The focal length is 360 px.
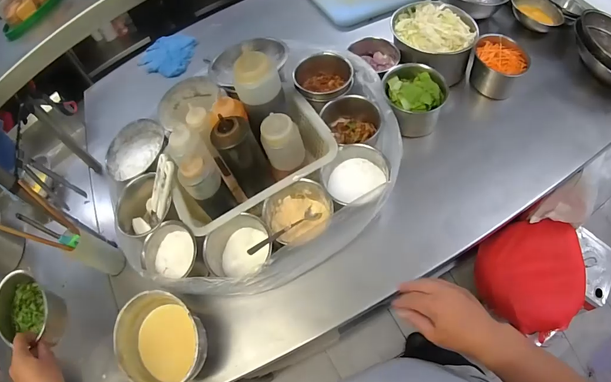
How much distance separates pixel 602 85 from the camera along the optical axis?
0.755 meters

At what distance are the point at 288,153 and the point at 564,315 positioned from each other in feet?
3.065

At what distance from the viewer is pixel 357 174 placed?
665 millimetres

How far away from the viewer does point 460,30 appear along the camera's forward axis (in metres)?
0.704

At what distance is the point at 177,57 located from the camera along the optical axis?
3.239 feet

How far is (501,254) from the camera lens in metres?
0.969

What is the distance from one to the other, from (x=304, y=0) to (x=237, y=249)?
32.29 inches

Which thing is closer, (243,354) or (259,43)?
(243,354)

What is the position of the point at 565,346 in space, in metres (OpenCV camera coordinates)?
(1.117, 0.663, 1.157)

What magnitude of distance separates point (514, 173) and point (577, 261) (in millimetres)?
556

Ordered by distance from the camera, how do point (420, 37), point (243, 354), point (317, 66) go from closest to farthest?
point (243, 354), point (420, 37), point (317, 66)

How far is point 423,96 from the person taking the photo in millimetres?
654

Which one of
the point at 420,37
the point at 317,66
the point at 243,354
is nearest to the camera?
the point at 243,354

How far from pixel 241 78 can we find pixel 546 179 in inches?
25.96

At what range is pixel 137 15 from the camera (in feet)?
6.589

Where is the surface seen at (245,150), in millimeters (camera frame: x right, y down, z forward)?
(-101, -69, 608)

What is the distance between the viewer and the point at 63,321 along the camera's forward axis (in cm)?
47.4

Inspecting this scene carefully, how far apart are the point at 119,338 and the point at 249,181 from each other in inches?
15.03

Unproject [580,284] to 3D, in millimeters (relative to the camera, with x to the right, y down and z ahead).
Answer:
(878, 287, 886)

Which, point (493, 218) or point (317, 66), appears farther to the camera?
point (317, 66)

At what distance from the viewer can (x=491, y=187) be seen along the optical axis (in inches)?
27.75

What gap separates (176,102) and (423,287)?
2.292 feet
